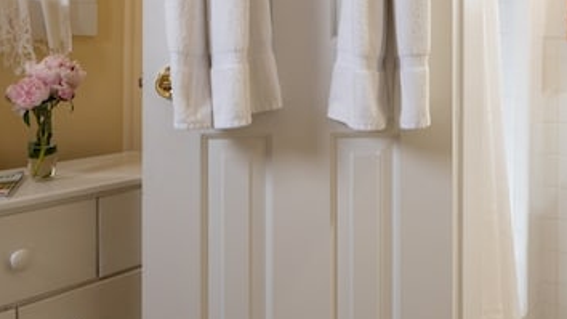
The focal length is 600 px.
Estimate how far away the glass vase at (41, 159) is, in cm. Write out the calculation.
Endpoints: (37, 143), (37, 180)
Physical size ≈ 9.3 cm
Apparent size = 180 - 143 = 37 px
Distance = focal length * physical size / apparent size = 600 * 9.3 / 37 = 150.8 cm
